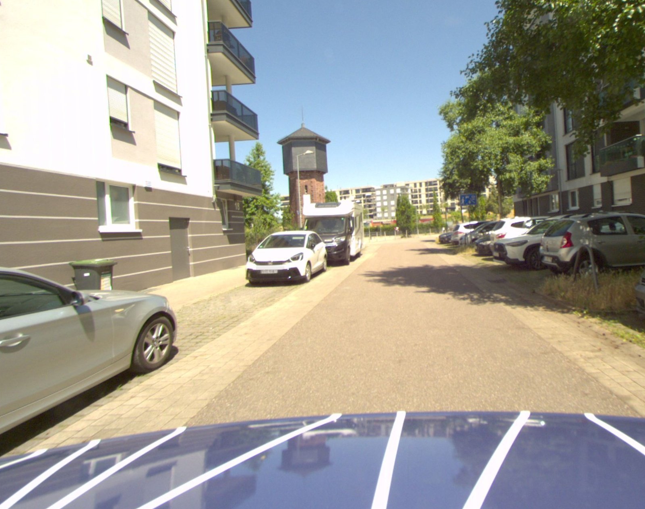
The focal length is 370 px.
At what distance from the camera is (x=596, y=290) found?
6.02 meters

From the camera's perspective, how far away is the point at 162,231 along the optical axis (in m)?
12.9

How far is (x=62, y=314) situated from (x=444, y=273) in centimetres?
1020

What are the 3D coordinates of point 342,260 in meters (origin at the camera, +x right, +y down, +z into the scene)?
(0.95, 0.21, 15.00)

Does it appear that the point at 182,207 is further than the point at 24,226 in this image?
Yes

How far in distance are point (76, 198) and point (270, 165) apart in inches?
853

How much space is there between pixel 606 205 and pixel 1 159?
851 inches

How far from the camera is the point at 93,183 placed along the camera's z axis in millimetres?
10491

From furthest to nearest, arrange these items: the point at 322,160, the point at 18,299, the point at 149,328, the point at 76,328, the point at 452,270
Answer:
the point at 322,160 → the point at 452,270 → the point at 149,328 → the point at 76,328 → the point at 18,299

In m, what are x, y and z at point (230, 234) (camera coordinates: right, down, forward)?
(-3.76, -0.92, 17.34)

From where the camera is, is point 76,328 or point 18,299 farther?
point 76,328

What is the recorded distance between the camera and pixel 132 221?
11862 millimetres

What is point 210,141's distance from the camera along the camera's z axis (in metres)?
15.9

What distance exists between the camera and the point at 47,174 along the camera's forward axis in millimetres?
9336

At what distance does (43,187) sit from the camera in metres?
9.24

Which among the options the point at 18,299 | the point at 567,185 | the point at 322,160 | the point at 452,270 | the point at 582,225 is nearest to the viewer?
the point at 18,299

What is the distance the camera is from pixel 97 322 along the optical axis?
13.4 feet

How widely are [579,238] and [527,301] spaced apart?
2.10m

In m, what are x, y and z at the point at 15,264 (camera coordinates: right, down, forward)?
(-5.76, 0.14, 8.69)

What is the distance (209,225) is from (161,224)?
2.86 meters

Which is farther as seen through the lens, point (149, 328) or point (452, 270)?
point (452, 270)

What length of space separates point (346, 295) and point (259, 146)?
77.4 feet

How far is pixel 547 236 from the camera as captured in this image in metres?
8.52
